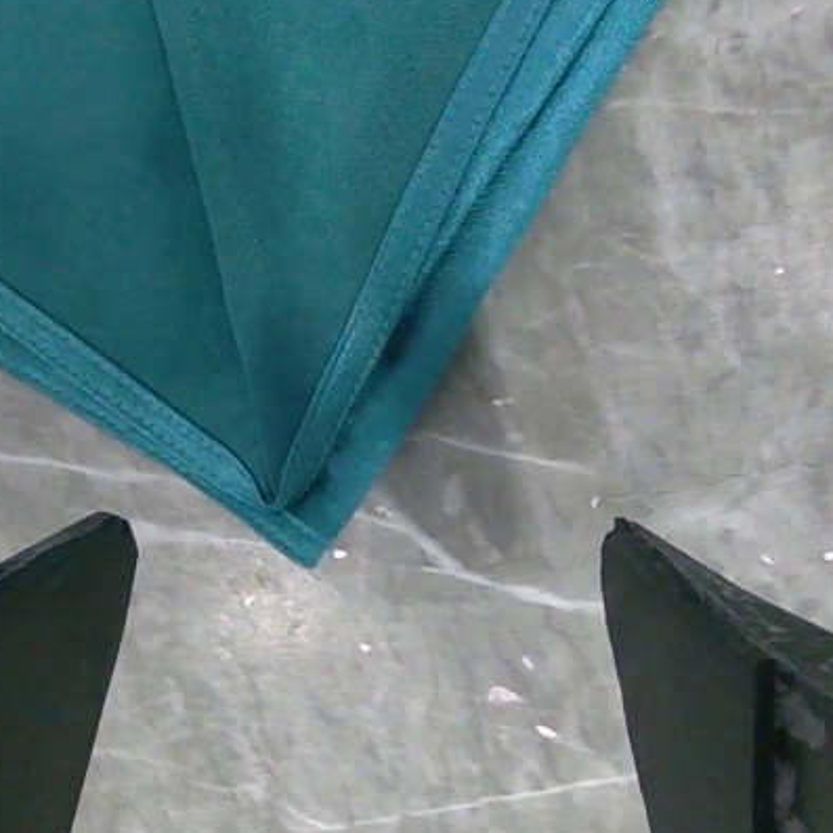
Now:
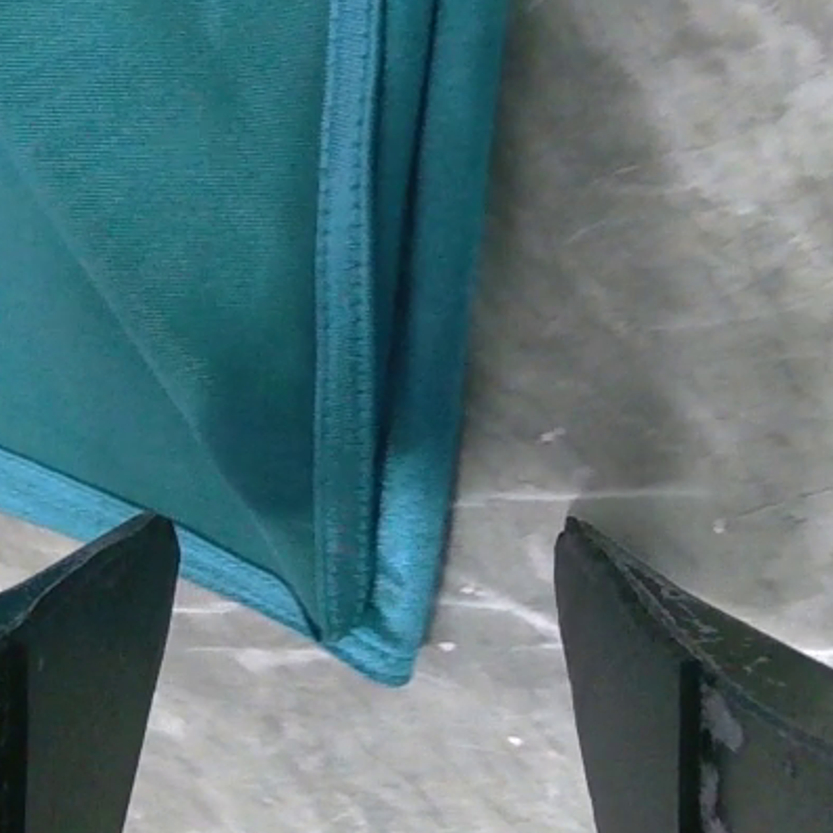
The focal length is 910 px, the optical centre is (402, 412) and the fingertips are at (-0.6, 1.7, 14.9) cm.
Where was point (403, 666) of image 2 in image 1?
[317, 555]
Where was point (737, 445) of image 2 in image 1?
[629, 446]
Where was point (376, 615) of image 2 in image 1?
[311, 507]
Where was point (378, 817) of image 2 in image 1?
[199, 703]
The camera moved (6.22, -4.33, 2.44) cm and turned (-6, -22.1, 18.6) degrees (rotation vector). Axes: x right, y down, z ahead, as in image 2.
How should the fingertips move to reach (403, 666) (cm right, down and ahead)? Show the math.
Match in image 1: (317, 555)
Lens distortion: small
Without the rotation = (317, 555) rotated by (6, 22.1, -18.6) degrees = (706, 425)
Parallax in x = 706 - 403 = 303 px
Pixels from centre = 706 - 402 = 304 px
Depth = (focal length · move right - pixels from centre · move ahead) / parallax = (910 · 6.22 - 304 · 2.44) / 303 = (5660.2 - 741.76) / 303 = 4918.44 / 303 = 16.2 cm
Right of the camera = (x - centre x) · depth / focal length = (403 - 402) · 16.2 / 910 = 0.0 cm
Down from the camera = (y - centre y) · depth / focal length = (666 - 412) · 16.2 / 910 = 4.5 cm
Offset = (right, down, depth) - fingertips = (0.0, 4.5, 16.2) - (-0.6, 1.7, 14.9) = (0.6, 2.8, 1.3) cm
Would closing now pinch that exact spot? no
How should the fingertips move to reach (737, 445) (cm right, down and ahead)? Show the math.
Match in image 1: (629, 446)
Lens distortion: small
Without the rotation = (629, 446) rotated by (6, 22.1, -18.6) degrees = (1043, 193)
Parallax in x = 1043 - 737 = 306 px
Pixels from centre = 1043 - 402 = 641 px
Depth = (focal length · move right - pixels from centre · move ahead) / parallax = (910 · 6.22 - 641 · 2.44) / 306 = (5660.2 - 1564.04) / 306 = 4096.16 / 306 = 13.4 cm
Right of the camera = (x - centre x) · depth / focal length = (737 - 402) · 13.4 / 910 = 4.9 cm
Down from the camera = (y - centre y) · depth / focal length = (445 - 412) · 13.4 / 910 = 0.5 cm
Offset = (right, down, depth) - fingertips = (4.9, 0.5, 13.4) - (-0.6, 1.7, 14.9) = (5.5, -1.2, -1.5) cm
Would closing now pinch that exact spot? no
